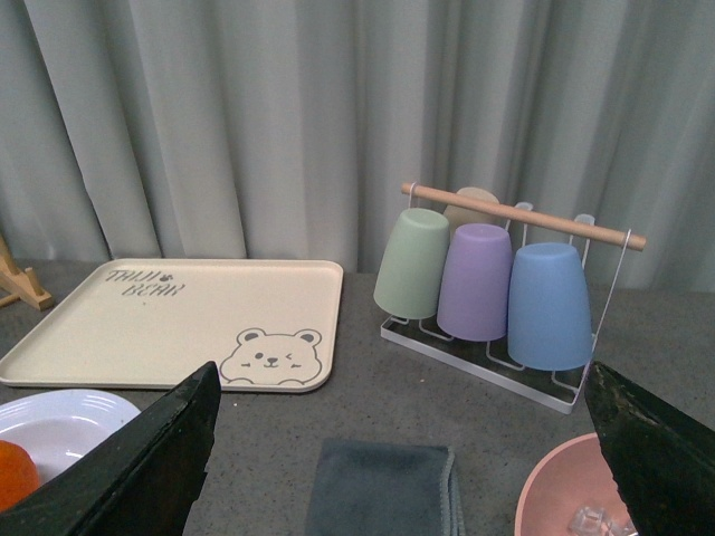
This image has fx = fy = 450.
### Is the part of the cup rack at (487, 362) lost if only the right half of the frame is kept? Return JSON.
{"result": "no"}

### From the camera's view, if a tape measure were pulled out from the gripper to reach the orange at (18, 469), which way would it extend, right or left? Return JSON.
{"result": "left"}

